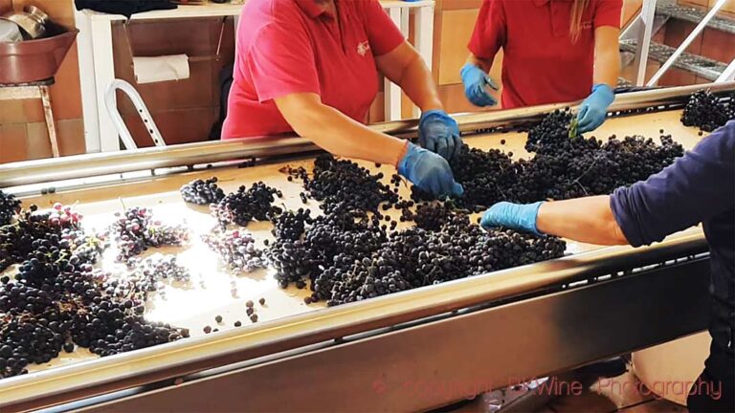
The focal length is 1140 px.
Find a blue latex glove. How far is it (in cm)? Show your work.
Position in the image: (429, 172)
Opposite edges: (404, 156), (461, 194)
Apparent size = √((461 - 404)² + (194 - 156)²) = 69 px
True size ≈ 16.8 cm
Depth = focal length × true size / apparent size = 1140 × 16.8 / 69 = 277.6 cm
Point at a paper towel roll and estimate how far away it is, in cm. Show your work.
Position in the image: (161, 68)
Opposite edges: (133, 70), (188, 66)
Apparent size = √((188 - 133)² + (70 - 66)²) = 55 px
True size ≈ 21.3 cm
Depth = focal length × true size / apparent size = 1140 × 21.3 / 55 = 441.5 cm
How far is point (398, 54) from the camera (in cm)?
321.7
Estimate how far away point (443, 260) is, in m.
2.46
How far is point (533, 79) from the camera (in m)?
3.46
